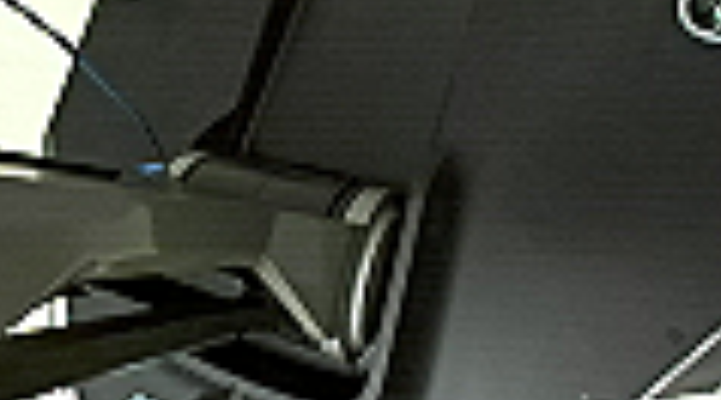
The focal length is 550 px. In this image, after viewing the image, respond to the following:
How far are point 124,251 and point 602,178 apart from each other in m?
0.327

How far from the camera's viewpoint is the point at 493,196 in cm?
40.2

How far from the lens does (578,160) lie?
15.62 inches

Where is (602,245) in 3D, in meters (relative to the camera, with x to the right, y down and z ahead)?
(0.166, 0.031, 0.385)

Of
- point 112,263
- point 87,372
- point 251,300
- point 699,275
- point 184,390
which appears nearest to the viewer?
point 112,263

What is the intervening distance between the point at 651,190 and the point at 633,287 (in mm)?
68

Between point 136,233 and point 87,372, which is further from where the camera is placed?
point 87,372

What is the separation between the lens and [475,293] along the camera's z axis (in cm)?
39.2

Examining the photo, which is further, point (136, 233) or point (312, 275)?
point (312, 275)

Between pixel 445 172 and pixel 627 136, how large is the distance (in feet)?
0.421

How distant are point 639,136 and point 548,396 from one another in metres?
0.190

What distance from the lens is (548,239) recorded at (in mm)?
392

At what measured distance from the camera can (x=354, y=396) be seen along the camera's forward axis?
0.391 meters

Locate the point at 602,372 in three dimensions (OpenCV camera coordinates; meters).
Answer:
(0.158, 0.113, 0.371)

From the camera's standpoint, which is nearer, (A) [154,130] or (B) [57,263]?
(B) [57,263]

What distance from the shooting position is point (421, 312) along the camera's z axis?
15.60 inches

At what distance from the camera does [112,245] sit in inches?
6.93

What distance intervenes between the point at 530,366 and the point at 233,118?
320 mm

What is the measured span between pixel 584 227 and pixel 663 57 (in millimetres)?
133

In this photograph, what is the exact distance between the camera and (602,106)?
398 millimetres

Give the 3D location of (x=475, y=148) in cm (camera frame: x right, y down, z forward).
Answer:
(8.5, -3.9, 41.1)

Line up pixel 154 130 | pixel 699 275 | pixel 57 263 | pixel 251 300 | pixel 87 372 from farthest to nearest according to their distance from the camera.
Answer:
1. pixel 154 130
2. pixel 699 275
3. pixel 251 300
4. pixel 87 372
5. pixel 57 263

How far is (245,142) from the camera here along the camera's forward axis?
1.687ft
